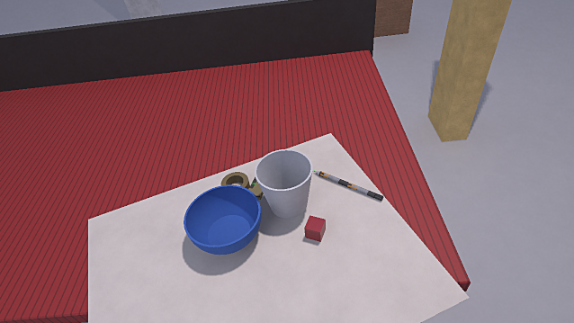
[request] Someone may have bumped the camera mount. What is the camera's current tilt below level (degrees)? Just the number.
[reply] 44
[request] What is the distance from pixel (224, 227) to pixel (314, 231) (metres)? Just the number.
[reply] 0.152
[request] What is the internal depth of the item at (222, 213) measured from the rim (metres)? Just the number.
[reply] 0.049
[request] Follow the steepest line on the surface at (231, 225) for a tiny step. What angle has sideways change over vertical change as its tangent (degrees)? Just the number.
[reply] 90
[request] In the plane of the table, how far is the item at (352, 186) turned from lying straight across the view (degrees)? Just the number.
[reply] 35
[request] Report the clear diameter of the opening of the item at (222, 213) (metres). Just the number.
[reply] 0.112
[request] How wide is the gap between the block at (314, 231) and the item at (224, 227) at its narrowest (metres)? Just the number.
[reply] 0.067
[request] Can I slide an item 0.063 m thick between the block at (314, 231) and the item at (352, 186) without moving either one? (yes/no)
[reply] yes
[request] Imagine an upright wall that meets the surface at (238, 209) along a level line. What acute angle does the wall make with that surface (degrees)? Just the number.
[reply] 39
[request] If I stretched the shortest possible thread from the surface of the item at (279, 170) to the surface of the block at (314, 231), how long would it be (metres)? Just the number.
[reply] 0.023
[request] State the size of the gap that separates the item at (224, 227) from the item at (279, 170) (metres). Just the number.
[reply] 0.012
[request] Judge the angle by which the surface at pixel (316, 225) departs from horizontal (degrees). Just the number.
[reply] 1
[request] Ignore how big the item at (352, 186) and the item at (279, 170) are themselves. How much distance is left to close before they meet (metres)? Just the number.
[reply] 0.047
